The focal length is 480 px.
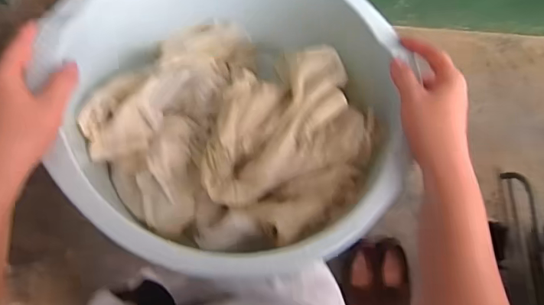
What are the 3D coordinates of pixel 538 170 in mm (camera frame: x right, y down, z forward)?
(947, 62, 1711)

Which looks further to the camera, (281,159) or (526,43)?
(526,43)

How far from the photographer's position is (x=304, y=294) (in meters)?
0.595

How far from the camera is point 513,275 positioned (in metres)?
1.608

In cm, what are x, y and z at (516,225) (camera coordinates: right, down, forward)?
(81.1, 24.1, 160.3)

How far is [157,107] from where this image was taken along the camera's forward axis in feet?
1.645

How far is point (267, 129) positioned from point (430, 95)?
15.6cm

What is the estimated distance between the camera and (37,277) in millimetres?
1298

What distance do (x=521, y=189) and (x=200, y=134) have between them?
1.391 m

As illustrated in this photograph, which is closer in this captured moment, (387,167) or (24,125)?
(24,125)

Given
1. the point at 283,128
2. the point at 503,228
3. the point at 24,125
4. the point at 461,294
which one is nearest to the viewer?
the point at 24,125

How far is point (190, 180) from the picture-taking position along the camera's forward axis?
0.508 metres

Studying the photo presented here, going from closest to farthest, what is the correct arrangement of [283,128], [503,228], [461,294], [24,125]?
1. [24,125]
2. [461,294]
3. [283,128]
4. [503,228]

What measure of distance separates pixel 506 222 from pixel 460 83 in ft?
4.504

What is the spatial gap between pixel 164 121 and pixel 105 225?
149 millimetres

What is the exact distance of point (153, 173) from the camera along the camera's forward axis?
0.488m

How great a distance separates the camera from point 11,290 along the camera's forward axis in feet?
4.073

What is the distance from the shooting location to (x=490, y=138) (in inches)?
67.67

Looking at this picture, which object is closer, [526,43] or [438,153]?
[438,153]

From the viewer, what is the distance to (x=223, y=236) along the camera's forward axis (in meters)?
0.486

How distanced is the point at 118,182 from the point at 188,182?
0.078 metres

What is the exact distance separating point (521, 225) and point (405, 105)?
1.362 meters

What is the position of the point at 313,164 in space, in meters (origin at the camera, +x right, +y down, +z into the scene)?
(0.042, 0.012, 0.484)
